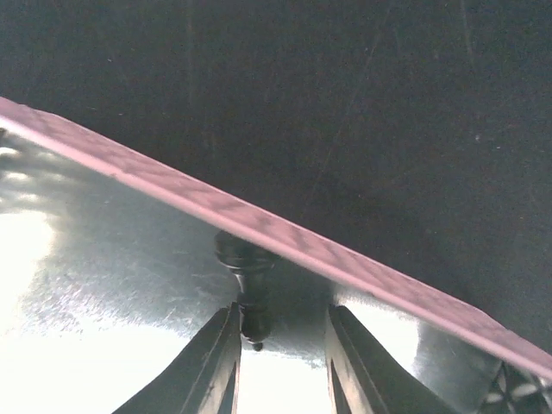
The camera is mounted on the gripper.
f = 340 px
| farther target (point x=19, y=119, point x=66, y=260) | Point x=66, y=260. |
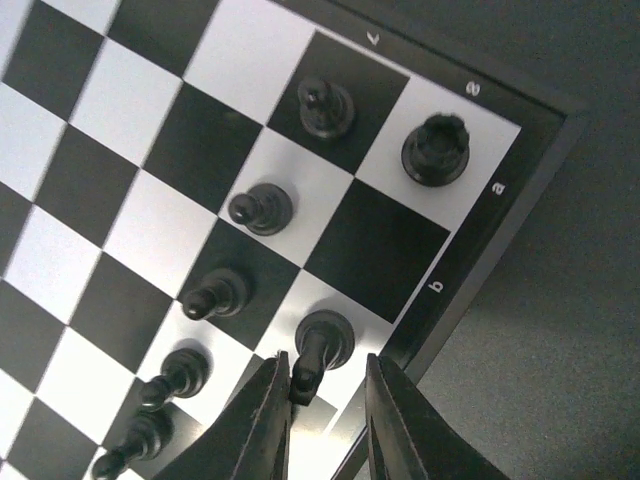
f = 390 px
| farther target (point x=594, y=27, point x=89, y=293) | Point x=89, y=293. |
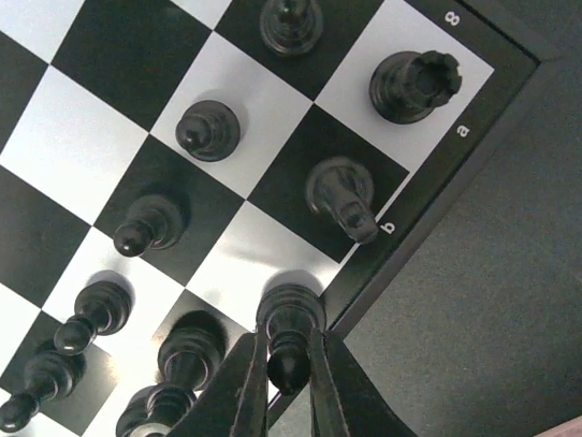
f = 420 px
| farther target (point x=154, y=82, point x=559, y=368) | Point x=559, y=368. |
